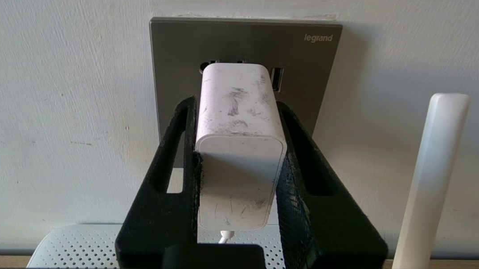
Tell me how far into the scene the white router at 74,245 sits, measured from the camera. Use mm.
The camera is 202 millimetres from the white router at 74,245.
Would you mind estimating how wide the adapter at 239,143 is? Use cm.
Roughly 3.0 centimetres.
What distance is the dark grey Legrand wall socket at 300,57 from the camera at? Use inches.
That's 5.5 inches.
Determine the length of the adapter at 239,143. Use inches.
It's about 2.7 inches long.
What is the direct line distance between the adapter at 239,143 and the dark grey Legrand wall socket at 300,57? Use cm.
6.8 centimetres or so.
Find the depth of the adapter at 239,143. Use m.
I'd say 0.094 metres.
